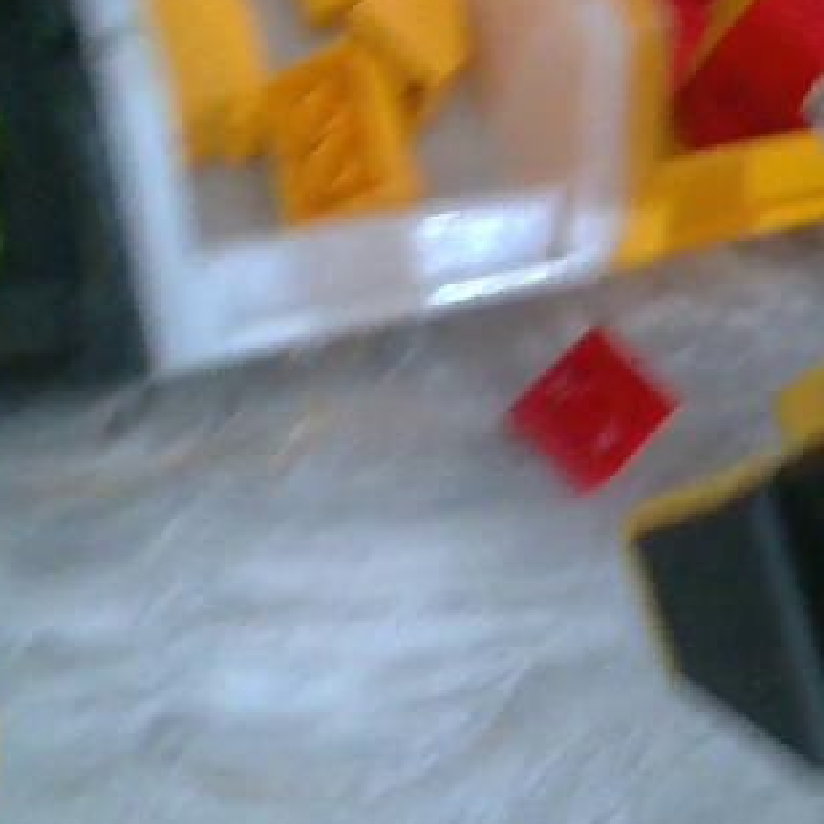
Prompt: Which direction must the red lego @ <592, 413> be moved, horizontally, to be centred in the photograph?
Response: left

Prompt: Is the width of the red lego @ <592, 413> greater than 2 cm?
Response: yes

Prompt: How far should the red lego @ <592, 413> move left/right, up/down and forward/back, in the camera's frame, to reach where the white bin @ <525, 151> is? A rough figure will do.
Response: 2 cm to the left / 7 cm up / 2 cm forward

